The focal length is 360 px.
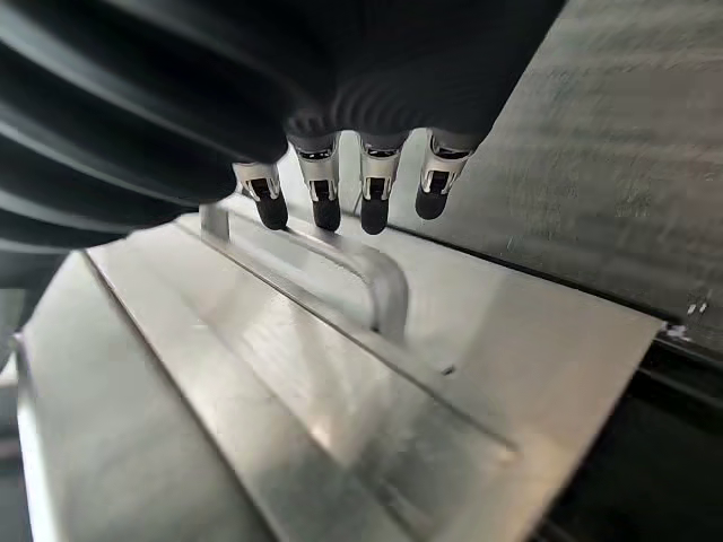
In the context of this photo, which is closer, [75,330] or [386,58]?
[386,58]

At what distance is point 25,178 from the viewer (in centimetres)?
7.0

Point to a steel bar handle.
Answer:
[367, 272]

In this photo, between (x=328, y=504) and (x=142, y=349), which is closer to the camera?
(x=328, y=504)

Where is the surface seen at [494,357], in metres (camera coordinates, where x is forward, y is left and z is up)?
(0.186, -0.077, -0.036)

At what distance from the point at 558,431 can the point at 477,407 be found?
0.041 metres

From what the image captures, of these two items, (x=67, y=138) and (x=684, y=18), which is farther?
(x=684, y=18)

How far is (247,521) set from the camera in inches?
2.59

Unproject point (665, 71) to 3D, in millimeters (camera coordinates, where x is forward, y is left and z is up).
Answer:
(170, -156, 106)

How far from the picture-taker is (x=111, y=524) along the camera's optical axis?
0.104 metres

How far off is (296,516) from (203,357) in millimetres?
107

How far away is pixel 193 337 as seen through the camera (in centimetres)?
16.6

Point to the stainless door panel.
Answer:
(227, 374)

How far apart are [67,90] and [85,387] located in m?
0.122

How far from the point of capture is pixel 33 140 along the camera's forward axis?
0.203 feet

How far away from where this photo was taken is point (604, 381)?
0.133 metres

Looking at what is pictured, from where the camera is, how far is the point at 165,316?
176 millimetres

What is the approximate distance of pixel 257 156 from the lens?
7.7 centimetres

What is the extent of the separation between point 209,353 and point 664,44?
10.15 inches
